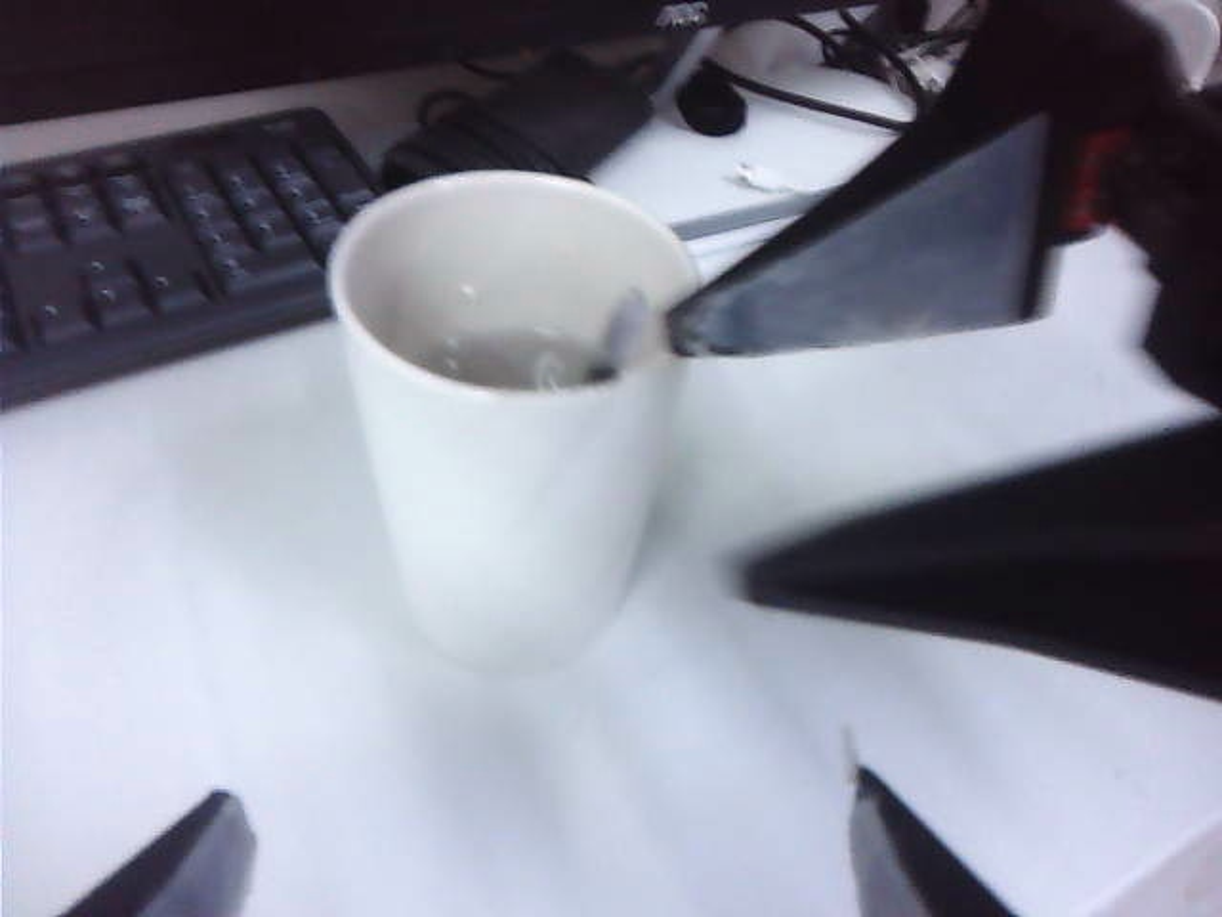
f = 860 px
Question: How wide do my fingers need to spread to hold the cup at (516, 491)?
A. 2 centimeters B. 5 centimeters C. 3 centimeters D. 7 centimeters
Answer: D

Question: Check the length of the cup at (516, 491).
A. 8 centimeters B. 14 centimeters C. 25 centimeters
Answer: B

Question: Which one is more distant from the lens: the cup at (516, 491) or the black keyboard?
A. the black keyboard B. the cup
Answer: A

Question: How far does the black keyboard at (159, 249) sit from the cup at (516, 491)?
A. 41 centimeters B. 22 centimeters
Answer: B

